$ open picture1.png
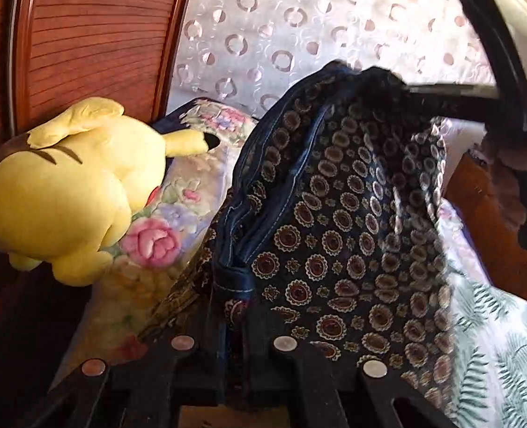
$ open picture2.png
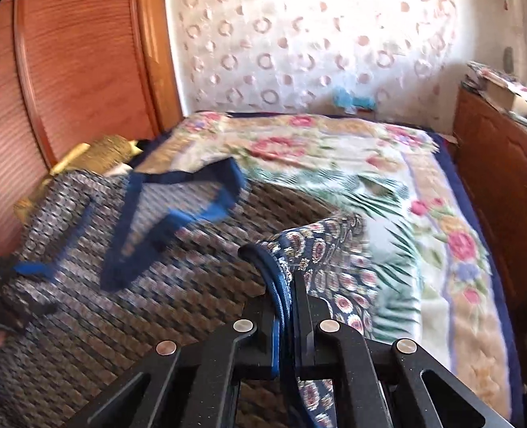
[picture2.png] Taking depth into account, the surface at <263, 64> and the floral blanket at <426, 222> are 1.77 metres apart.
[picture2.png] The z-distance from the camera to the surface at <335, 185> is 0.81 metres.
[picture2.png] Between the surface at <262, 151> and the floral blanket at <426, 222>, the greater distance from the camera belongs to the surface at <262, 151>.
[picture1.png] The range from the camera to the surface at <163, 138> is 0.57 metres.
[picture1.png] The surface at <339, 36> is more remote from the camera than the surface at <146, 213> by 1.05 metres.
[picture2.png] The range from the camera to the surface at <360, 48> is 1.48 metres.
